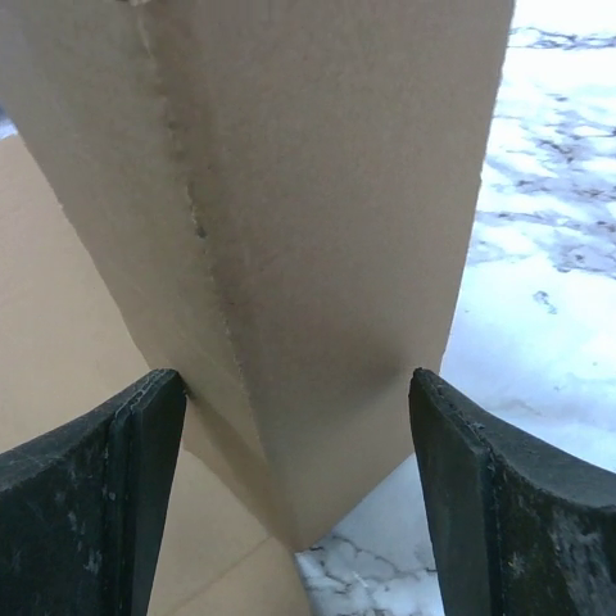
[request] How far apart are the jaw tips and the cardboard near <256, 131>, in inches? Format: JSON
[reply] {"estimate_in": 3.6}
